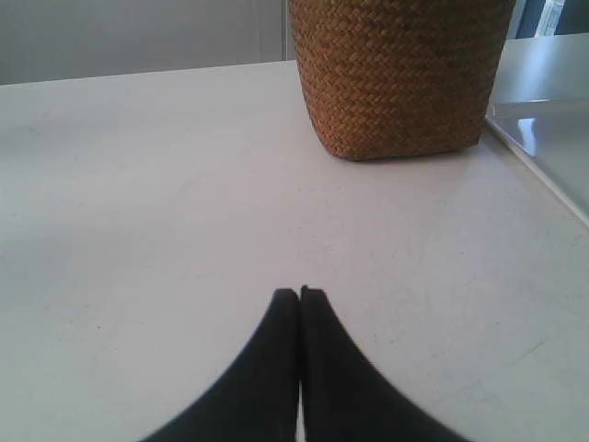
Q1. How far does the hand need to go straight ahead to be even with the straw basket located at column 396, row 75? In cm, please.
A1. 30.8

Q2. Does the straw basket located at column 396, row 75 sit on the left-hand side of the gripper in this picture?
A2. No

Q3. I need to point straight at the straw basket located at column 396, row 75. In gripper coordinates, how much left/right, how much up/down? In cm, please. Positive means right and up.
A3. 8.8, 3.5

